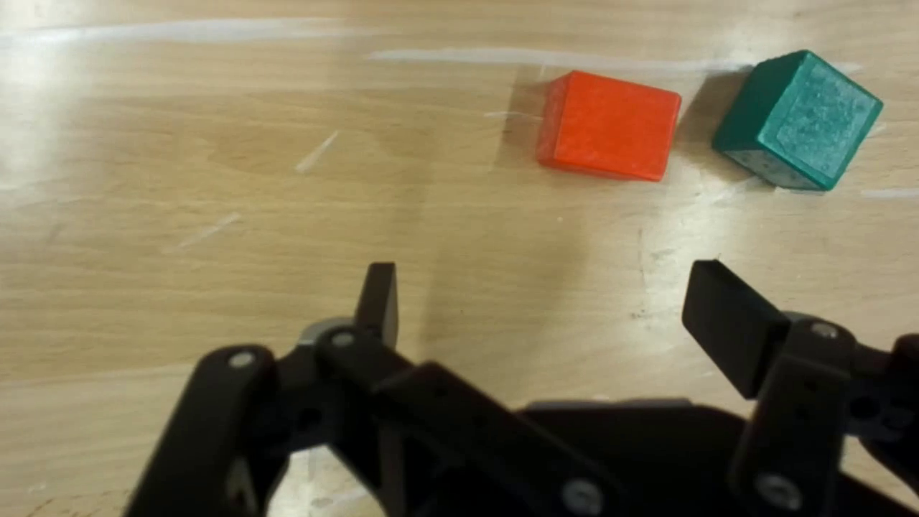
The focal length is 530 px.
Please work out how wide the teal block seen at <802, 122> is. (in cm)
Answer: Something like 4.3 centimetres.
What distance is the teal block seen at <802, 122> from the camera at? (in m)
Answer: 0.171 metres.
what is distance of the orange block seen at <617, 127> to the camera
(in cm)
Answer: About 16.6 centimetres from the camera.
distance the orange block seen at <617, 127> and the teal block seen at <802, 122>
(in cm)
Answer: Straight line: 6.2 centimetres.
